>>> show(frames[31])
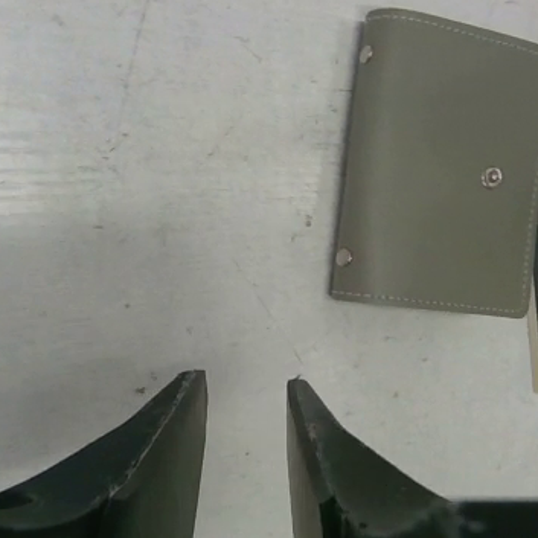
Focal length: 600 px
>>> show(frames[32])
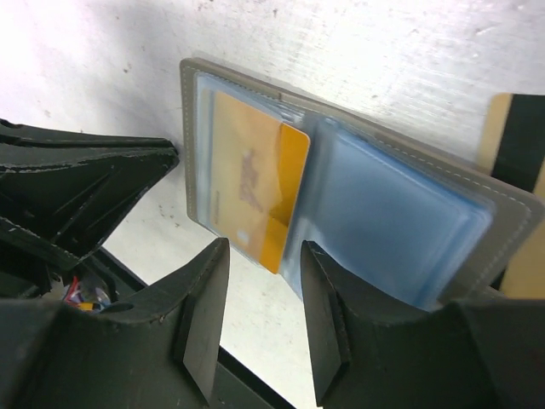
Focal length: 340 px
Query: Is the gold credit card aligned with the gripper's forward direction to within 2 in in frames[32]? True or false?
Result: True
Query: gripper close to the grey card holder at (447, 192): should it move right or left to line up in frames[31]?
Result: Right
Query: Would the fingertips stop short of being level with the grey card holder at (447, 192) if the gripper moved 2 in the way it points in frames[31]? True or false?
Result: True
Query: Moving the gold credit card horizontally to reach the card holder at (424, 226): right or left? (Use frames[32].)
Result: Right
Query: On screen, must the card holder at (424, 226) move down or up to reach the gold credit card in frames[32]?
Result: Up
